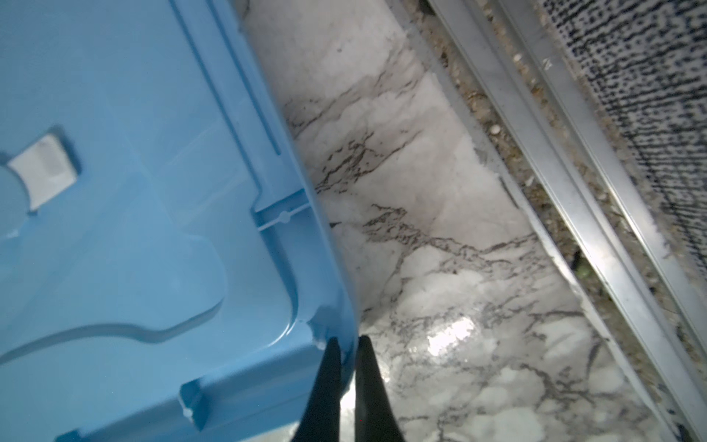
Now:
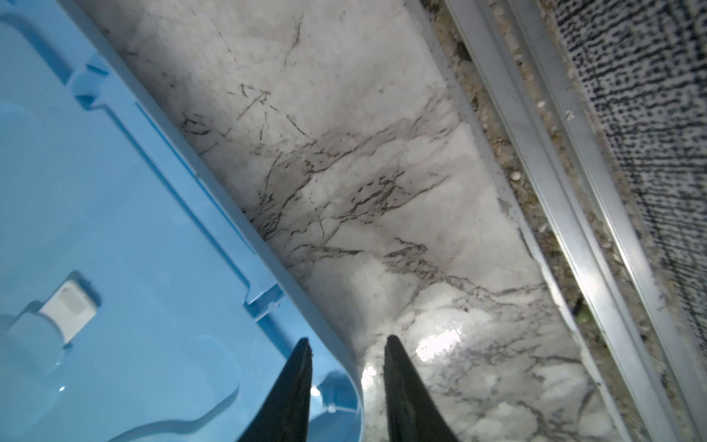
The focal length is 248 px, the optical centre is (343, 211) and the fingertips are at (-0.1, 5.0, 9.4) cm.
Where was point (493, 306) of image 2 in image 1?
[482, 265]
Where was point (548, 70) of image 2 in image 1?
[521, 22]
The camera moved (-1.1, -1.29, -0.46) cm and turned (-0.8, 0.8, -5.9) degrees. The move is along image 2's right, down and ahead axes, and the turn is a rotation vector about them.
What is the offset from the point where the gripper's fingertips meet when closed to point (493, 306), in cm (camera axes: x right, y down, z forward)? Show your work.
Same point in image 1: (482, 265)
Lens distortion: small
With the camera's turn undone = (482, 265) rotated by (0.8, -0.8, 5.9) degrees = (471, 275)
Shift in y = 275 − 306 = -31 px
Pixels from centre = 275 − 211 = 64 px
Depth = (focal length × move down − pixels from centre × move ahead) / shift = (248 × (-1.29) − 64 × (-0.46)) / (-31) = (-319.92 − (-29.44)) / (-31) = -290.48 / (-31) = 9.4 cm
Right of the camera ≈ 5.7 cm
Down from the camera ≈ 3.4 cm
Offset = (right, down, depth) − fingertips = (5.7, 3.4, 9.4) − (-0.1, 5.0, 9.4) = (5.8, -1.6, 0.0) cm
If I closed now, would that point be between the fingertips? no
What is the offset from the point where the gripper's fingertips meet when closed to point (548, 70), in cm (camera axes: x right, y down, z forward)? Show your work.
Same point in image 1: (521, 22)
Lens distortion: small
With the camera's turn undone = (521, 22) rotated by (0.8, -0.8, 5.9) degrees = (536, 38)
Shift in y = 38 − 70 = -32 px
Pixels from centre = 38 − 211 = -173 px
Depth = (focal length × move down − pixels from centre × move ahead) / shift = (248 × (-1.29) − (-173) × (-0.46)) / (-32) = (-319.92 − 79.58) / (-32) = -399.5 / (-32) = 12.5 cm
Right of the camera ≈ 10.4 cm
Down from the camera ≈ -6.7 cm
Offset = (right, down, depth) − fingertips = (10.4, -6.7, 12.5) − (-0.1, 5.0, 9.4) = (10.5, -11.7, 3.1) cm
If I closed now, would that point be between the fingertips? no
